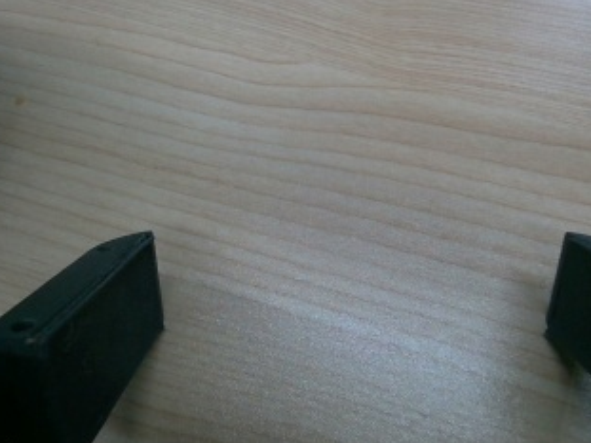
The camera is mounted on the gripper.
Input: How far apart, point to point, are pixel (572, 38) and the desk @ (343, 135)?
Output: about 0.093 meters
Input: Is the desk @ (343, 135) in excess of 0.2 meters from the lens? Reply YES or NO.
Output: NO
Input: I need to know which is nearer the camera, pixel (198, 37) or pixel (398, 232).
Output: pixel (398, 232)
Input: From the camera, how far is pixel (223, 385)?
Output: about 0.099 meters
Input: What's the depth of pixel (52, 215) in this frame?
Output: about 0.121 meters
